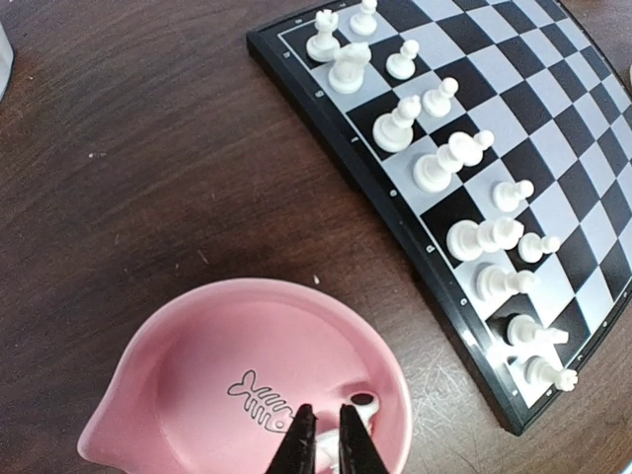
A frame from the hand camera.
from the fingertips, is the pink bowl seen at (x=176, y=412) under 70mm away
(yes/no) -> no
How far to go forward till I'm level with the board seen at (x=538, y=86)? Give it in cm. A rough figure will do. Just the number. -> 14
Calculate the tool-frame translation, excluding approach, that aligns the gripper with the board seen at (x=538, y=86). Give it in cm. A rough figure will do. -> 14 right and 11 up
